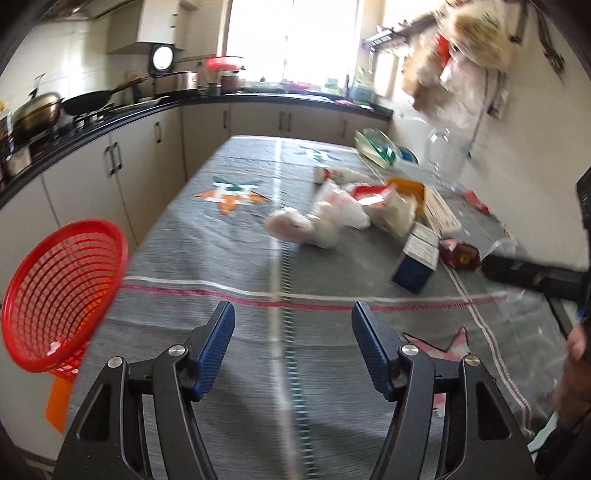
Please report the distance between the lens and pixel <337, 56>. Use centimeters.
That's 143.1 cm.

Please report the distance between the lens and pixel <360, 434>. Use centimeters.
That's 9.4 cm.

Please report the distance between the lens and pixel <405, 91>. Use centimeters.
That's 89.6 cm.

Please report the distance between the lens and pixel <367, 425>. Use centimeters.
That's 10.0 cm.

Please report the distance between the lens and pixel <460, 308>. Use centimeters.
That's 18.4 cm.

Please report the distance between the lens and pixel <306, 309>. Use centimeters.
That's 17.0 cm.

